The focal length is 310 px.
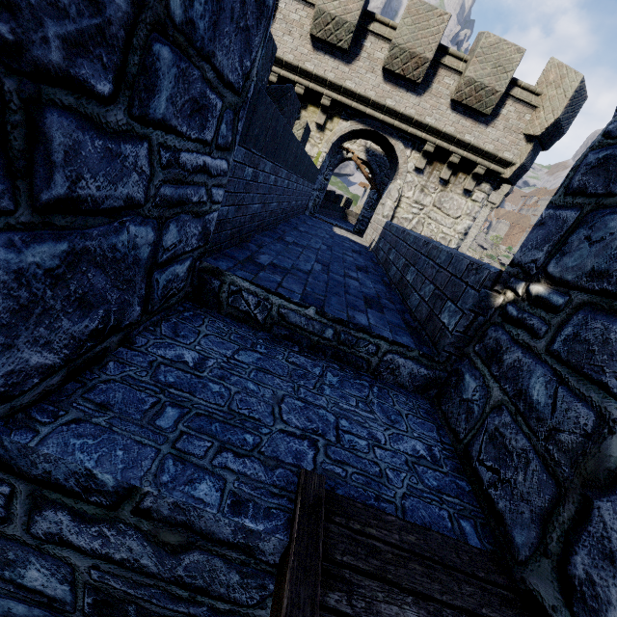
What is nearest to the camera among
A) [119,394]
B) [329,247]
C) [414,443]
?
[119,394]

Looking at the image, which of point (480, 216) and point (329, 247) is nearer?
point (329, 247)

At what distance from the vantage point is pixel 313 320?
3.15 meters

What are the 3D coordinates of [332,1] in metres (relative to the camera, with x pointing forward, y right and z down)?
(9.34, 0.71, -9.29)

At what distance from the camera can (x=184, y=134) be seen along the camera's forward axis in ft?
6.28

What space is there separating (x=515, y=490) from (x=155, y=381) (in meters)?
2.44

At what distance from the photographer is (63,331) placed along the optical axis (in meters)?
1.56

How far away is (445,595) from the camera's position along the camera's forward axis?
1.53 m

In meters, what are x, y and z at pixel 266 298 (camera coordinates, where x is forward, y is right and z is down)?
(3.12, -0.42, -0.10)

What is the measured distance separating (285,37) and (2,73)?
489 inches

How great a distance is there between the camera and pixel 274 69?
1055 centimetres

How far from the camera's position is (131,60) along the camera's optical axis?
51.6 inches

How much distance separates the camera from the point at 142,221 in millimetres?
1847

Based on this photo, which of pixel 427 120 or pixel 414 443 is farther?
pixel 427 120

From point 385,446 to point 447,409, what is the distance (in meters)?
0.98

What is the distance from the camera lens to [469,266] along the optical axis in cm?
330

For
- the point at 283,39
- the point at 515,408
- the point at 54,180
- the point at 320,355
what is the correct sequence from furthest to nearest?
1. the point at 283,39
2. the point at 320,355
3. the point at 515,408
4. the point at 54,180

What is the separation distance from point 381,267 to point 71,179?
22.0ft

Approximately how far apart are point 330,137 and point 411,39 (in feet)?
11.8

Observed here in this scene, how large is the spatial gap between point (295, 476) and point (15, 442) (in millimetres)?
1400

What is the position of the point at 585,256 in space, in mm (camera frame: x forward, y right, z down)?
(2150, 1932, -360)

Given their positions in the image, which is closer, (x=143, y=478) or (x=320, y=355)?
(x=143, y=478)

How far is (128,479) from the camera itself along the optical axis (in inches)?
58.0
